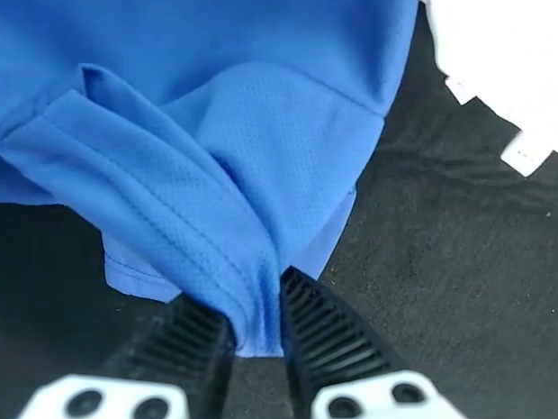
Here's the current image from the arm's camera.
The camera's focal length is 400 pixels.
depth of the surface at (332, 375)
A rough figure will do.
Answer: 9 cm
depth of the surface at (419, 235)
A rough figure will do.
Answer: 22 cm
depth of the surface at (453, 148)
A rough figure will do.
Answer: 20 cm
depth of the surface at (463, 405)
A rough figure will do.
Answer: 27 cm
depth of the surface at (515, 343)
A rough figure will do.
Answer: 25 cm
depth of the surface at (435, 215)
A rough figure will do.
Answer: 22 cm
